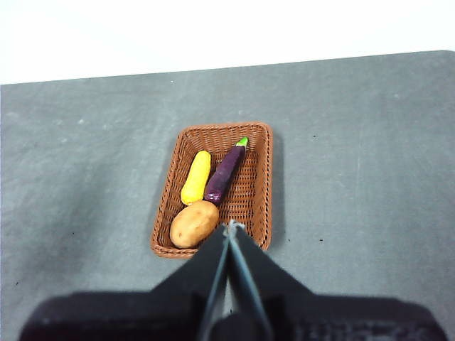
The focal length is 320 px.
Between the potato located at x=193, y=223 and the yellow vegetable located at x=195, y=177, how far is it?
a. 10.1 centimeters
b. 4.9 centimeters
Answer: a. 10.1 centimeters
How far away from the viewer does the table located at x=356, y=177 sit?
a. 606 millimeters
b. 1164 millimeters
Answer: a. 606 millimeters
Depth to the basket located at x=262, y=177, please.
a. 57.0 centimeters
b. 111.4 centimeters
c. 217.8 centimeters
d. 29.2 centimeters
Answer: a. 57.0 centimeters
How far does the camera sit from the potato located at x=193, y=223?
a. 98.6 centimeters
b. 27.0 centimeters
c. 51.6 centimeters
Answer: c. 51.6 centimeters
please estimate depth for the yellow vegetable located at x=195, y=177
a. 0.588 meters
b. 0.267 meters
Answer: a. 0.588 meters
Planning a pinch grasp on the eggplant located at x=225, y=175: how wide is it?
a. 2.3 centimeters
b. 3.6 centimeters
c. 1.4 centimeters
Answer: b. 3.6 centimeters
